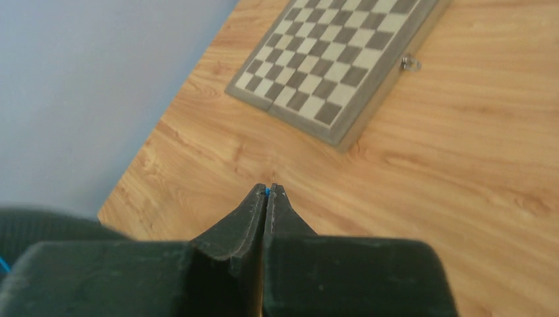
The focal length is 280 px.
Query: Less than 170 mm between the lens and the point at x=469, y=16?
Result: no
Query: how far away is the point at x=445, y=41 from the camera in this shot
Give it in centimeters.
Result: Somewhere near 35.2 cm.
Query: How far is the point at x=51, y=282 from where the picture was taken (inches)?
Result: Estimated at 1.2 in.
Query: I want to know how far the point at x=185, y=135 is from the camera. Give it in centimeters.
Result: I'd say 59.2 cm.
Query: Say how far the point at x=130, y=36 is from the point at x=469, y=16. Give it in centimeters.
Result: Just about 64.0 cm.
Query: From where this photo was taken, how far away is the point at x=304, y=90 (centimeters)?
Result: Roughly 41.8 cm.
